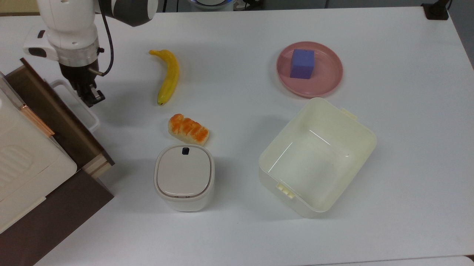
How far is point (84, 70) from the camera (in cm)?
65.6
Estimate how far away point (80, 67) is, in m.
0.65
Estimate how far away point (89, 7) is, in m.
0.55
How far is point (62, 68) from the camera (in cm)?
65.6
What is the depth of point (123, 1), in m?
0.59
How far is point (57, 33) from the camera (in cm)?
56.4
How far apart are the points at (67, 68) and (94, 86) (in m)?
0.07
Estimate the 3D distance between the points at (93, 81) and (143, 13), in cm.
19.4
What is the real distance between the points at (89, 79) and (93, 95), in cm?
4.6
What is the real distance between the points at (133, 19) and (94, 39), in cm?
8.1
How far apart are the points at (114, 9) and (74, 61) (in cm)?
12.5
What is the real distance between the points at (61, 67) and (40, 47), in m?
0.06
